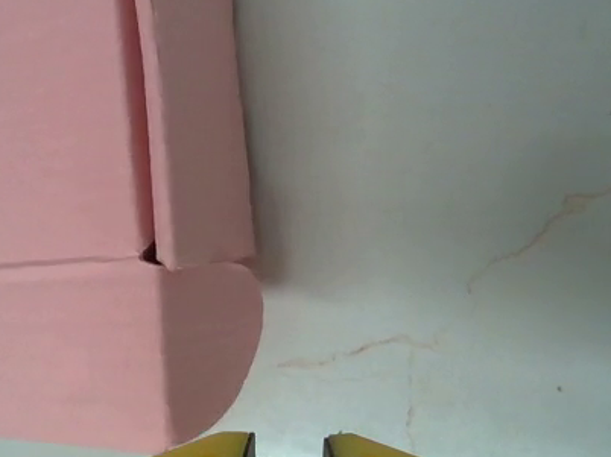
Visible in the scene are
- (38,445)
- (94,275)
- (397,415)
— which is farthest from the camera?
(38,445)

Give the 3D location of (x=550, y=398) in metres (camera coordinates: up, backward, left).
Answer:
(-0.038, -0.134, -0.055)

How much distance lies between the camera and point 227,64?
146mm

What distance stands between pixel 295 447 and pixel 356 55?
10.2cm

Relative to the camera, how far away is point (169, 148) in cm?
12.2

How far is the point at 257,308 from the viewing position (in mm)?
147

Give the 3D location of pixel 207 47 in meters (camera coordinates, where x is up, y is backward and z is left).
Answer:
(0.042, -0.139, 0.023)

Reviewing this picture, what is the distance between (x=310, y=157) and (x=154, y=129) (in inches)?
1.73

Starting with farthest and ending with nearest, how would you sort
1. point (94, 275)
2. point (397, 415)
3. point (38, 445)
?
point (38, 445) > point (397, 415) > point (94, 275)

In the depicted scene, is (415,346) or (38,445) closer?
(415,346)

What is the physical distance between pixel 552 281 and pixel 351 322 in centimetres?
4.8

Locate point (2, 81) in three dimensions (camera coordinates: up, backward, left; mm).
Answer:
(34, -137, 71)

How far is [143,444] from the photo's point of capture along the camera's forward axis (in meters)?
0.12

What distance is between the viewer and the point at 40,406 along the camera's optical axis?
0.14 metres

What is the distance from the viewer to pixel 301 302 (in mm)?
155

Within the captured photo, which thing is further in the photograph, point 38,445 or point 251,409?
point 38,445

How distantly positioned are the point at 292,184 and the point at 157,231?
0.143 ft

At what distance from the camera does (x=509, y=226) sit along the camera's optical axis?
0.14 metres

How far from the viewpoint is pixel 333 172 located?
5.88 inches

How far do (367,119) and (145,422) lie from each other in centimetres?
8.6

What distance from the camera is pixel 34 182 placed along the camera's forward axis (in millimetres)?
133

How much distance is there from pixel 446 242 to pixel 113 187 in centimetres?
7.5

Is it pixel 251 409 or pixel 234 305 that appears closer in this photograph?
pixel 234 305
